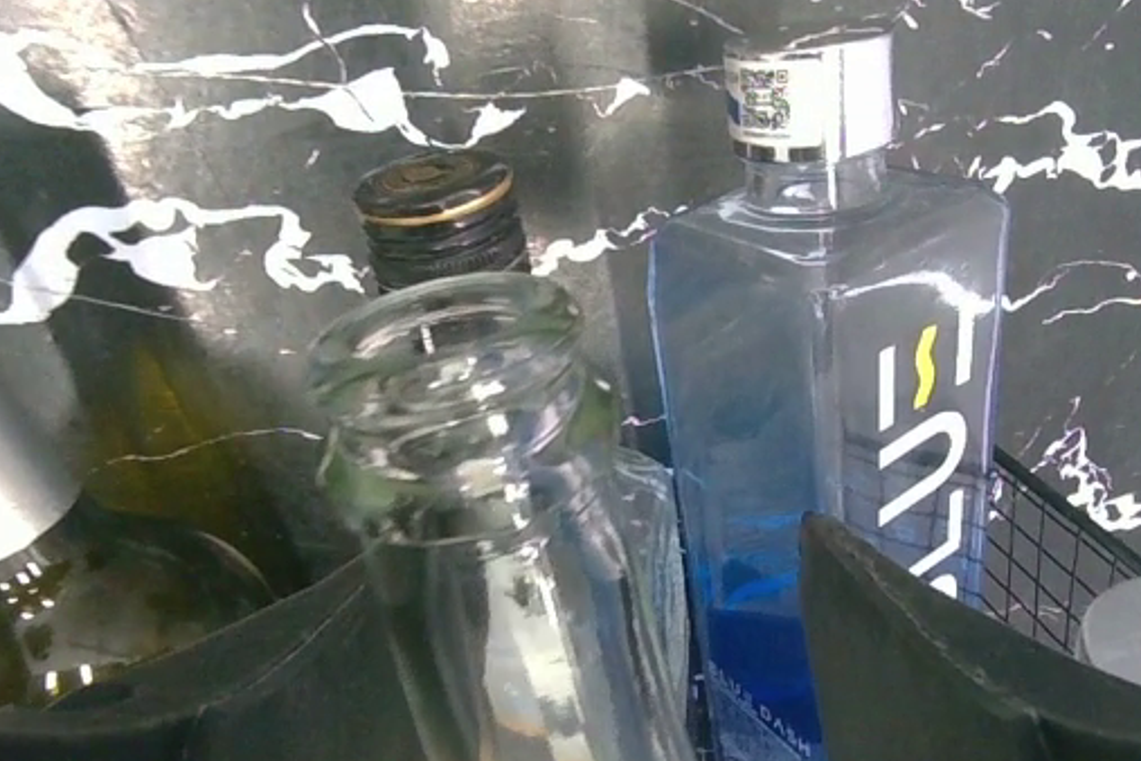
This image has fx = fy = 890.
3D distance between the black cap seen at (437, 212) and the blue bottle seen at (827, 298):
7.3 centimeters
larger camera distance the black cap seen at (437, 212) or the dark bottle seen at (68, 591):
the dark bottle
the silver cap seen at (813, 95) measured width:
3.2 centimeters
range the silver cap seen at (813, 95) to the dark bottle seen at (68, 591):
17.6 centimeters
